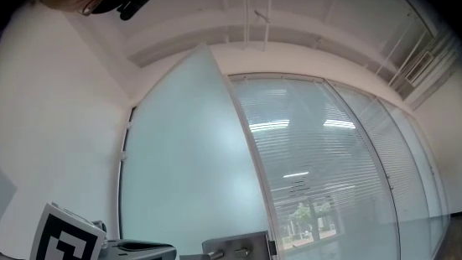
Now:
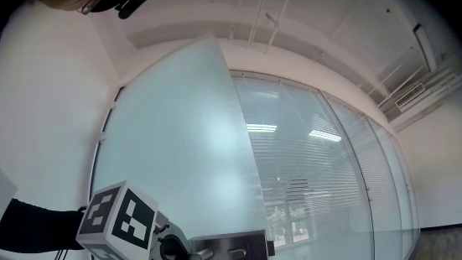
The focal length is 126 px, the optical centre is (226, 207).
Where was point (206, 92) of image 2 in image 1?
[210, 103]
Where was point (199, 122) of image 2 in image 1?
[207, 132]
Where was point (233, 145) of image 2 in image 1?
[239, 149]
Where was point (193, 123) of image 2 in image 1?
[202, 134]
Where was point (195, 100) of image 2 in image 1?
[201, 112]
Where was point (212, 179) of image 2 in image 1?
[224, 184]
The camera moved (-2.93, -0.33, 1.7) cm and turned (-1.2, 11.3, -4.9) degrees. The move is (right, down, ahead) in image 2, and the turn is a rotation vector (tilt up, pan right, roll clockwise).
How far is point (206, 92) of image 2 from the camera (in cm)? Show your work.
Same point in image 1: (210, 103)
Lens distortion: too large to triangulate
Depth by eye ~ 31.6 cm
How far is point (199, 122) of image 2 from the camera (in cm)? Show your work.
Same point in image 1: (207, 132)
Lens distortion: too large to triangulate
Depth by eye ~ 30.7 cm
